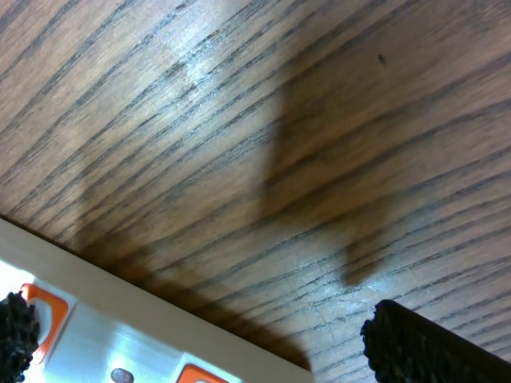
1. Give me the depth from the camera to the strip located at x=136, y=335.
10.1 centimetres
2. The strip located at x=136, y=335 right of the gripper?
no
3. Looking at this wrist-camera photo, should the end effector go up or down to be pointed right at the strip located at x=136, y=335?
down
